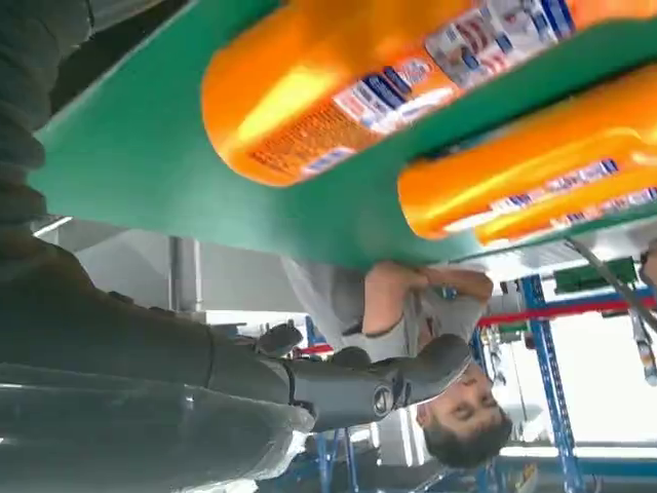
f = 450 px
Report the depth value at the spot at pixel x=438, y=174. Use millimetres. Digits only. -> 387
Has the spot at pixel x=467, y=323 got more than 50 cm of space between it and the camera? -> Yes
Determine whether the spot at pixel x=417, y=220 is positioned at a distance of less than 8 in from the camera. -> No
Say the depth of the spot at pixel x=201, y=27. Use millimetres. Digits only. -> 246
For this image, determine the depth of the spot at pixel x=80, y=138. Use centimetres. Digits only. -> 34.5
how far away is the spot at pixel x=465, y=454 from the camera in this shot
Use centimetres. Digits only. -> 83.4
